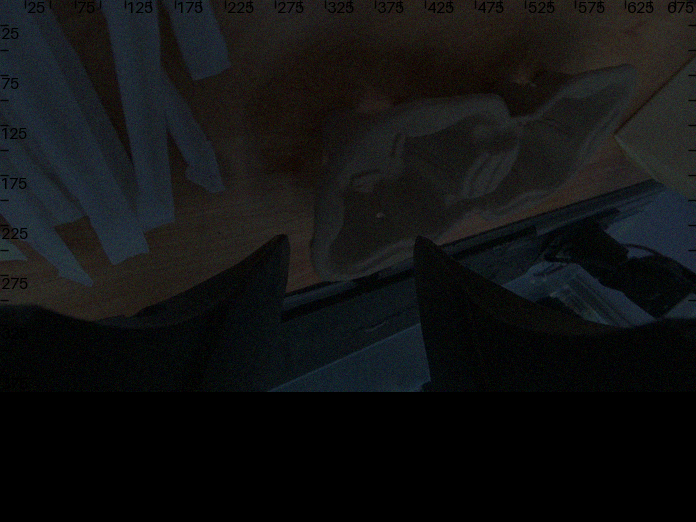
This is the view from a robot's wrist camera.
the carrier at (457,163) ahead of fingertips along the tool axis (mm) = 51
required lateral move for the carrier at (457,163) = right
